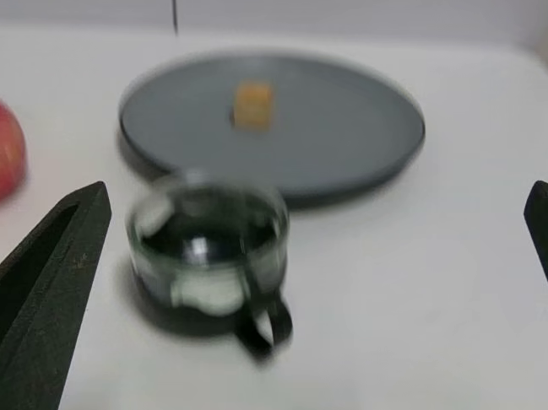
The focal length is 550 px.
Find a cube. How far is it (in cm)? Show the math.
Location: (252, 103)
Opposite edges: (250, 130), (254, 81)
Size in pixels = √((254 − 250)² + (130 − 81)²) = 49 px
Real size ≈ 3.7 cm
Depth = focal length × real size ÷ size in pixels = 550 × 3.7 ÷ 49 = 41.5 cm
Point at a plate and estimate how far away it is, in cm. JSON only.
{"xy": [349, 136], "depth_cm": 42.2}
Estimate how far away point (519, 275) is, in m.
0.31
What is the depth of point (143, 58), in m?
0.55
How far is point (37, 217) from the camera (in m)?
0.33
